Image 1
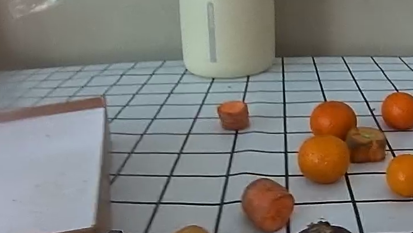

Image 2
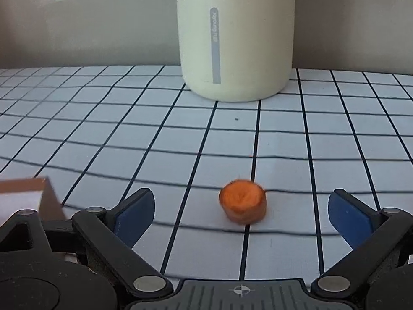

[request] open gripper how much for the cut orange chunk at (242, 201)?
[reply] 30 millimeters
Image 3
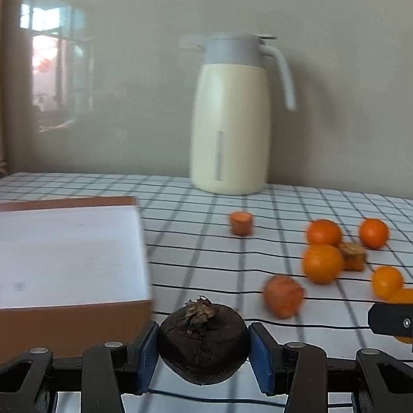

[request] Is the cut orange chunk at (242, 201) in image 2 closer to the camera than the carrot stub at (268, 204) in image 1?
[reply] yes
